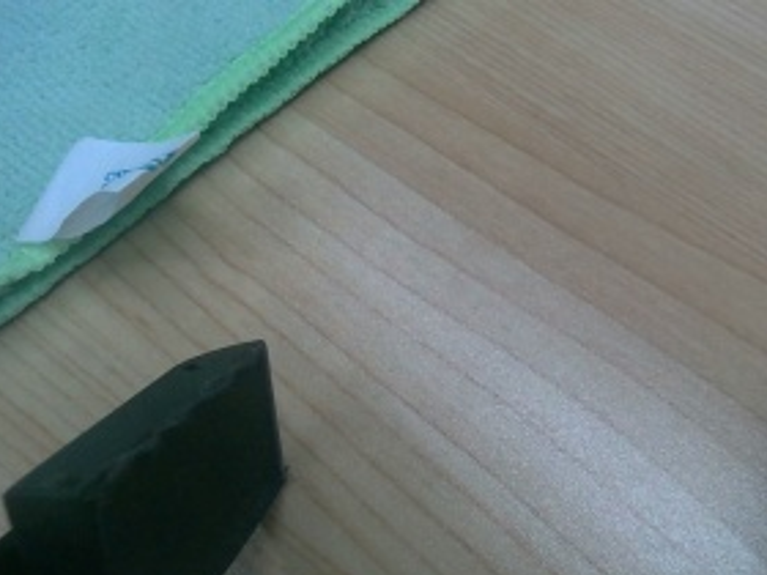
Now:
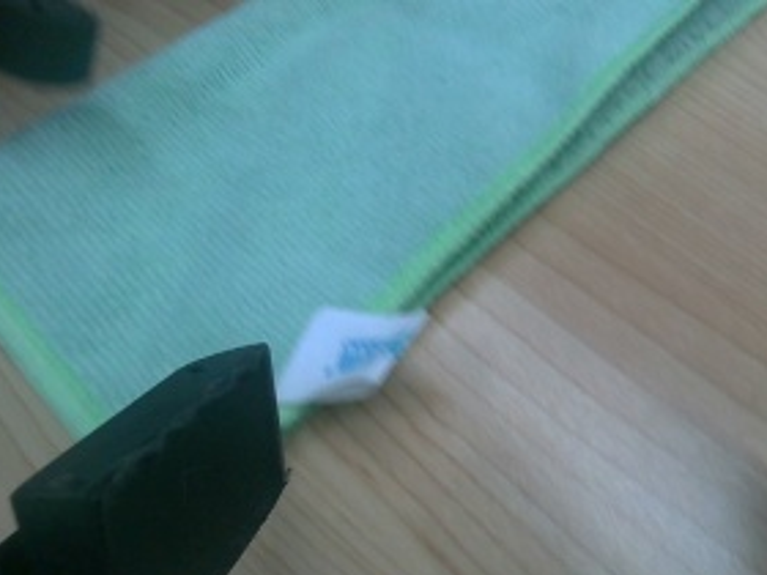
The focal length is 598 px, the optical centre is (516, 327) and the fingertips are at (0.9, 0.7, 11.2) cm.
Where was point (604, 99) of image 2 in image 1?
out of view
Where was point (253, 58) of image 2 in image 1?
out of view
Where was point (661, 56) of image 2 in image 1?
out of view
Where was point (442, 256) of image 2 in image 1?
[235, 88]
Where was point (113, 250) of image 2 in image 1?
out of view
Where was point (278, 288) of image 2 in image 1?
[33, 123]
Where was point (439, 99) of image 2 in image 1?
out of view
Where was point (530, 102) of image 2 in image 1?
out of view
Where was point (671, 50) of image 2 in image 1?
out of view
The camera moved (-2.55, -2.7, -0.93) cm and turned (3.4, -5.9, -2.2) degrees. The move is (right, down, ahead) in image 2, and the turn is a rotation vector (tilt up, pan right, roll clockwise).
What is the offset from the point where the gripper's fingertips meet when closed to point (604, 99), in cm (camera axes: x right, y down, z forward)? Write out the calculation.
Match in image 1: out of view, so can't triangulate
Estimated depth ≈ 16.4 cm
Right of the camera = (x − centre x) × depth / focal length = (604 − 516) × 16.4 / 598 = 2.4 cm
Down from the camera = (y − centre y) × depth / focal length = (99 − 327) × 16.4 / 598 = -6.3 cm
From the fingertips = (right, down, depth) − fingertips = (2.4, -6.3, 16.4) − (0.9, 0.7, 11.2) = (1.5, -7.0, 5.2) cm
Would closing now pinch that exact spot? no
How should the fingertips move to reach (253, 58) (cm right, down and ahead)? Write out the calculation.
Match in image 1: out of view, so can't triangulate
Estimated depth ≈ 17.7 cm
Right of the camera ≈ -7.9 cm
Down from the camera ≈ -8.1 cm
From the fingertips = (right, down, depth) − fingertips = (-7.9, -8.1, 17.7) − (0.9, 0.7, 11.2) = (-8.8, -8.8, 6.5) cm
Would closing now pinch that exact spot? no
